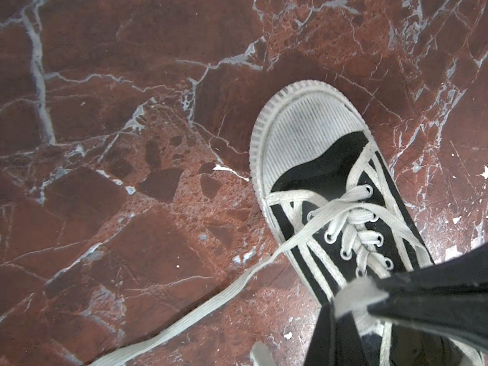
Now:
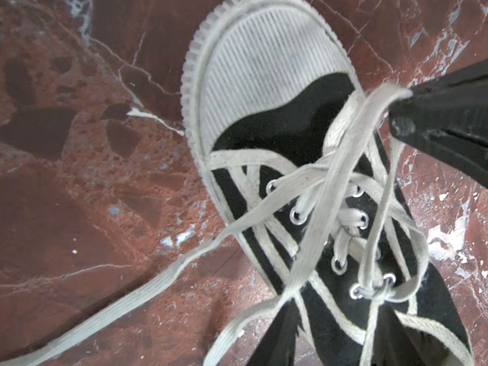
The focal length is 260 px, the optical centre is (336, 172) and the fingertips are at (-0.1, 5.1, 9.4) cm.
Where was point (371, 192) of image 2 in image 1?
[384, 217]
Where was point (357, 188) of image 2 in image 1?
[373, 215]
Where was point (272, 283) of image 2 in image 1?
[313, 289]
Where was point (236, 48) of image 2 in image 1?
[286, 124]
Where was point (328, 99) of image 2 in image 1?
[348, 150]
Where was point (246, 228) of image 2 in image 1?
[293, 246]
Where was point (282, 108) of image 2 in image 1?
[316, 160]
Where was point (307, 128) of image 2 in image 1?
[334, 172]
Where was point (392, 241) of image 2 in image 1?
[403, 256]
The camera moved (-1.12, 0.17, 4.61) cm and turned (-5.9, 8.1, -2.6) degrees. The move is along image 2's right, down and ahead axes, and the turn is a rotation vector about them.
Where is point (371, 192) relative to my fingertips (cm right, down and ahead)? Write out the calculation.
Match in image 1: (384, 217)
Lens distortion: small
Without the rotation = (384, 217) rotated by (5.9, -8.1, 2.6) degrees = (345, 191)
Disparity in x = 345 - 371 = -26 px
Pixels from centre = 345 - 336 = 9 px
Depth = (focal length * move right - pixels from centre * move ahead) / disparity = (260 * (-1.12) - 9 * 4.61) / (-26) = (-291.2 - 41.49) / (-26) = -332.69 / (-26) = 12.8 cm
Right of the camera = (x - centre x) * depth / focal length = (371 - 336) * 12.8 / 260 = 1.7 cm
Down from the camera = (y - centre y) * depth / focal length = (192 - 172) * 12.8 / 260 = 1.0 cm
From the fingertips = (right, down, depth) - fingertips = (1.7, 1.0, 12.8) - (-0.1, 5.1, 9.4) = (1.8, -4.1, 3.4) cm
Between the fingers? no
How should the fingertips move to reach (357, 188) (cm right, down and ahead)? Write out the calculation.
Match in image 1: (373, 215)
Lens distortion: small
Without the rotation = (373, 215) rotated by (5.9, -8.1, 2.6) degrees = (334, 188)
Disparity in x = 334 - 357 = -23 px
Pixels from centre = 334 - 336 = -2 px
Depth = (focal length * move right - pixels from centre * move ahead) / disparity = (260 * (-1.12) - (-2) * 4.61) / (-23) = (-291.2 - (-9.22)) / (-23) = -281.98 / (-23) = 12.3 cm
Right of the camera = (x - centre x) * depth / focal length = (357 - 336) * 12.3 / 260 = 1.0 cm
Down from the camera = (y - centre y) * depth / focal length = (188 - 172) * 12.3 / 260 = 0.8 cm
From the fingertips = (right, down, depth) - fingertips = (1.0, 0.8, 12.3) - (-0.1, 5.1, 9.4) = (1.1, -4.3, 2.9) cm
Between the fingers? no
